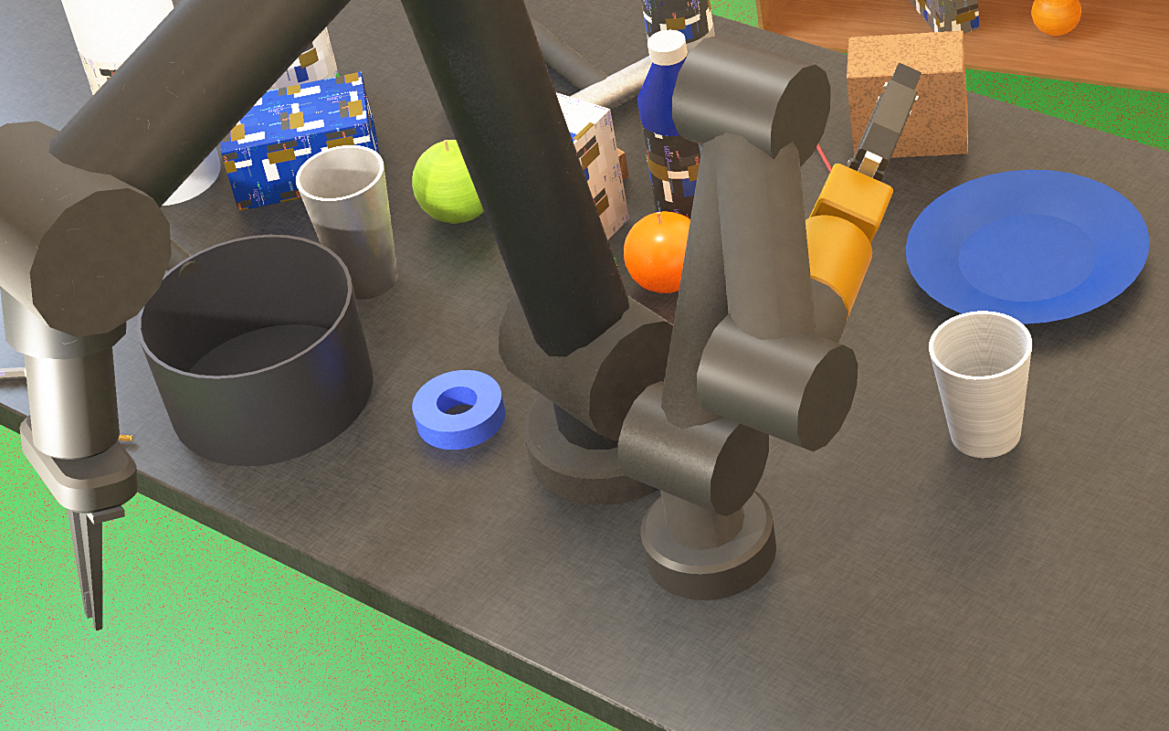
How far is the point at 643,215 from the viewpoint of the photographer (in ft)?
7.124

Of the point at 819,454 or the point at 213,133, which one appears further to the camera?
the point at 819,454

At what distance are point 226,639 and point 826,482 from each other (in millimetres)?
1336

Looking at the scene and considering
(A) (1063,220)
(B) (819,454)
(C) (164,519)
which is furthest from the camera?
(C) (164,519)

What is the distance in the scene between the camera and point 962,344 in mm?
1897

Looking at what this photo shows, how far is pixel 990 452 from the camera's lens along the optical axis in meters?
1.895

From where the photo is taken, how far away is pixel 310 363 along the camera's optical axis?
196.3 centimetres

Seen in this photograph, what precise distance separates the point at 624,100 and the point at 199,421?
521 millimetres

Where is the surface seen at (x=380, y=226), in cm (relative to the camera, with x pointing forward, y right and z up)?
(209.9, -16.6, 11.3)

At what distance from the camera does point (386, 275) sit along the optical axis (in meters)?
2.136

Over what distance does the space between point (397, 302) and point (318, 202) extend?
11.9 cm

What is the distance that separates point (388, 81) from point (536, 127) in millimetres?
694

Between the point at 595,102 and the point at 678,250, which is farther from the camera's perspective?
the point at 595,102

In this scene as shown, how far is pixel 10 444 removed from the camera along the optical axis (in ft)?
11.135

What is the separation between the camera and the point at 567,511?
1.923 metres

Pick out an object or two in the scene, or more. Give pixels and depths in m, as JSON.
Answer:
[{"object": "box", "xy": [935, 89], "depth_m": 2.126}]

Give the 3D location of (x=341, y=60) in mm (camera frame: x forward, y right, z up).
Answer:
(2409, -227, 283)

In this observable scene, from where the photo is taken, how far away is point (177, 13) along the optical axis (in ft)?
5.054
